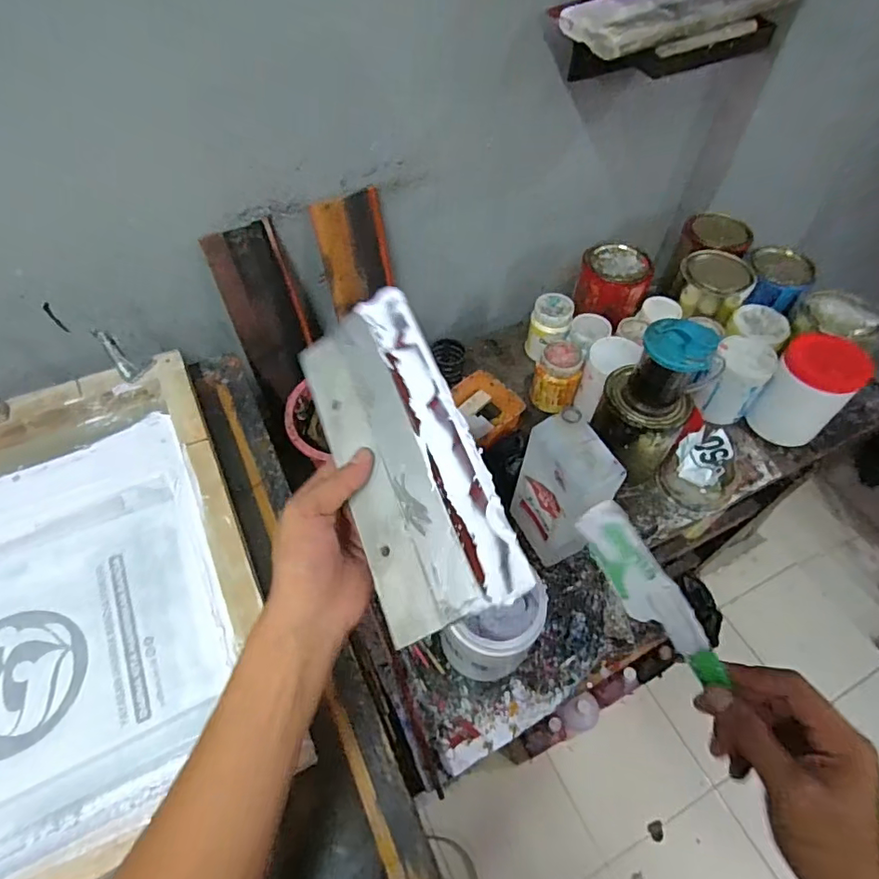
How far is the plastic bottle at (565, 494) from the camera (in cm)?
61.9
